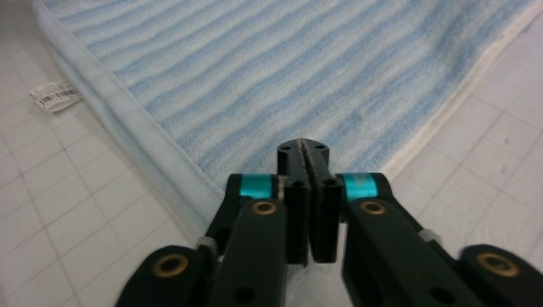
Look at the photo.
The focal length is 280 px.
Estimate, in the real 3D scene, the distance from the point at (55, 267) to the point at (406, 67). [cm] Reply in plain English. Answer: Close to 21.3 cm.
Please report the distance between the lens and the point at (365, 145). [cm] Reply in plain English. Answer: 14.4 cm or so.
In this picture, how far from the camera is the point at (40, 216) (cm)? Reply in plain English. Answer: 13.3 cm from the camera.
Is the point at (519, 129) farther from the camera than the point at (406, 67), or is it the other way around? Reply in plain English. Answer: It would be the point at (406, 67).
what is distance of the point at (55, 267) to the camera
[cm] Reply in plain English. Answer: Roughly 12.0 cm.
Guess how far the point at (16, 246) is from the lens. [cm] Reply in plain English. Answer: It's 12.6 cm away.
